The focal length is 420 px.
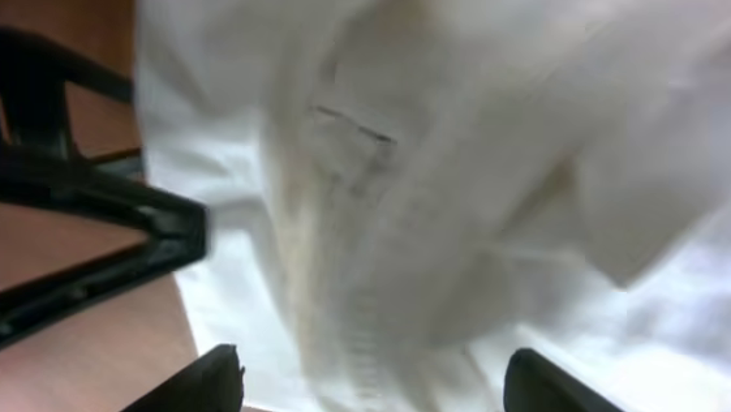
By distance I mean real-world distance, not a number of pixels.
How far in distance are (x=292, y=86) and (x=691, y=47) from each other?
12.2cm

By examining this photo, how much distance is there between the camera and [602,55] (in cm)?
11.0

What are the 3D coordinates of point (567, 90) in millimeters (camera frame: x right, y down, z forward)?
(56, -32, 115)

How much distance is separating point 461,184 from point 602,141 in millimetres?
41

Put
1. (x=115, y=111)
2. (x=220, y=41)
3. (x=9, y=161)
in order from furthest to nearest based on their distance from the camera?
1. (x=115, y=111)
2. (x=220, y=41)
3. (x=9, y=161)

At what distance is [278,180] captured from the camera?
6.77 inches

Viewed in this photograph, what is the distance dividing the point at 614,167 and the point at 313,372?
140 millimetres

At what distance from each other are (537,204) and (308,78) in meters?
0.091

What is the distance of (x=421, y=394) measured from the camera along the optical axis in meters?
0.156

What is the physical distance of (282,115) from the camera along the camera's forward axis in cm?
16.5

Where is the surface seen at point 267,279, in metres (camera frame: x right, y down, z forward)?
(-0.042, 0.032, 0.184)

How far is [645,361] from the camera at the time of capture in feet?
0.388

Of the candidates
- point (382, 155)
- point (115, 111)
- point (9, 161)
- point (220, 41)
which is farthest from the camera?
point (115, 111)

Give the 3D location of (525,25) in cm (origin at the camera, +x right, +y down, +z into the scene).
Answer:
(4.5, -5.0, 11.8)

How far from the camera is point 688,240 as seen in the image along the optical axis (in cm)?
10.7

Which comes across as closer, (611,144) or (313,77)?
(611,144)

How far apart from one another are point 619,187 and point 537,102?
0.106 feet

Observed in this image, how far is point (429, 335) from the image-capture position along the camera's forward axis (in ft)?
0.494

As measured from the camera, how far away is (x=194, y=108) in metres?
0.178

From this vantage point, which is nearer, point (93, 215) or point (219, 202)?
point (93, 215)

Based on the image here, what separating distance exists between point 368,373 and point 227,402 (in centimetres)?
8.7

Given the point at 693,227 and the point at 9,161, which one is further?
the point at 693,227

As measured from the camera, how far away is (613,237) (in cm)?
11.6
